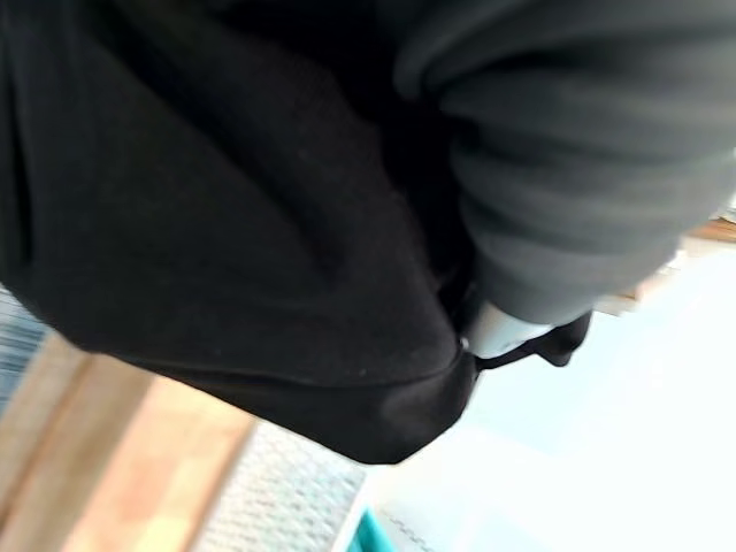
So how far away from us is point <584, 253> in this picture? Tell me briefly.
Its depth is about 0.055m.

i need the depth for point <590, 189>
Tell me briefly.
The depth is 0.044m.

What depth would a depth sensor at the camera report for point <71, 136>? Tell me briefly.
It's roughly 0.055m from the lens.

From where this photo was taken, how far away is point <484, 261>? Tell me briefly.
It's 0.067m away.

From the camera, how far is point <15, 76>? Tell me briefly.
The depth is 0.051m.

From the camera, how far is point <570, 175>? Tell me briefly.
Approximately 0.044m.

